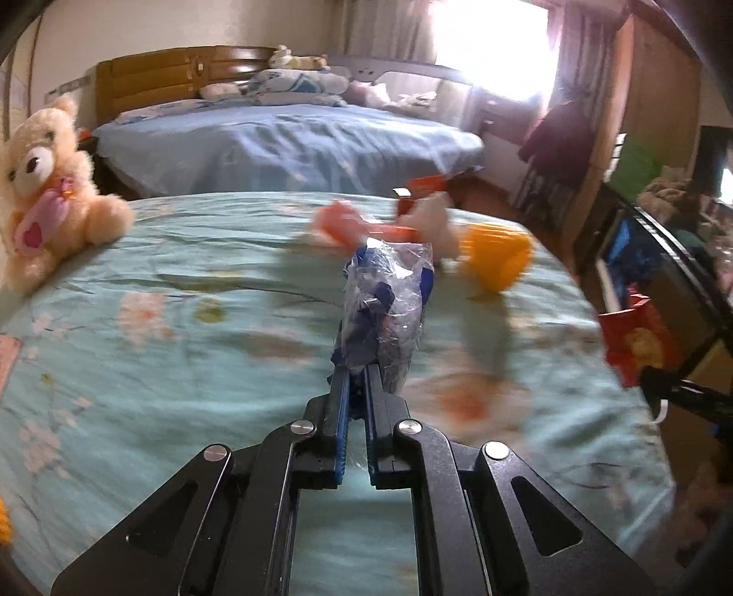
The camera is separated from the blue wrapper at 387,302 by 133 millimetres.
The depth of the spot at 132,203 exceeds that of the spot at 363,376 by 194 millimetres.
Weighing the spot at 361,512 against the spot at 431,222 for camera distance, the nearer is the spot at 361,512.
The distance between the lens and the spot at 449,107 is 1550 millimetres.
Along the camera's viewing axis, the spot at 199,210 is 310 millimetres out.
